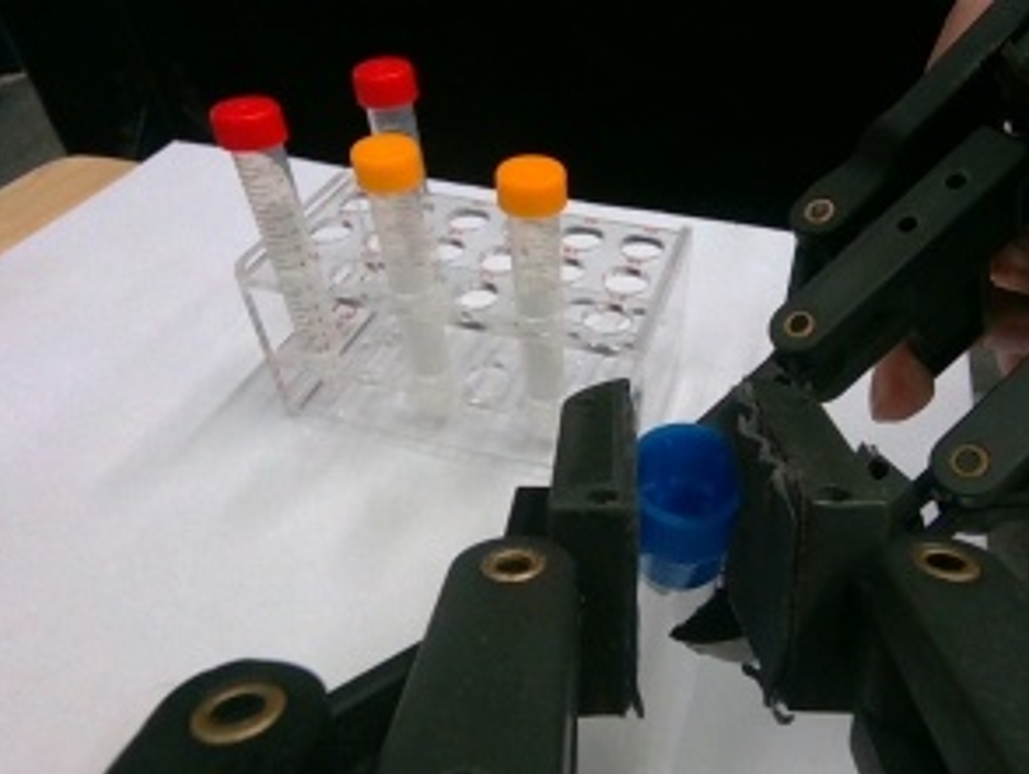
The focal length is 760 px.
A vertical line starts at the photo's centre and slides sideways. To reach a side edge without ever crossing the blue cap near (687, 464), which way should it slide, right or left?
Left.

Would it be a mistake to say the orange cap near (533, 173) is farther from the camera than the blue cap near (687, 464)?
No.

